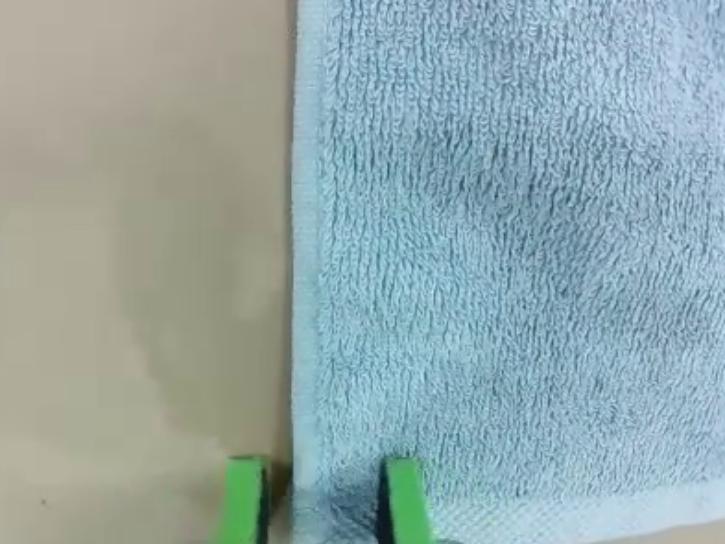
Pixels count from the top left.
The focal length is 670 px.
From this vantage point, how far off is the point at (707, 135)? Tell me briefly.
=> 138 mm or so.
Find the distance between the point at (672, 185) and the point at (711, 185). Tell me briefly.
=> Looks like 11 mm.
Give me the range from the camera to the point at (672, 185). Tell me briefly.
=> The camera is 140 mm from the point at (672, 185).
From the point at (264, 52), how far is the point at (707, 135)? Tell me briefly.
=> They're about 99 mm apart.
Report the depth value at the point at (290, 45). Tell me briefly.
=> Approximately 121 mm.
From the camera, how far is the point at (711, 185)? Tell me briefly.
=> Looks like 142 mm.
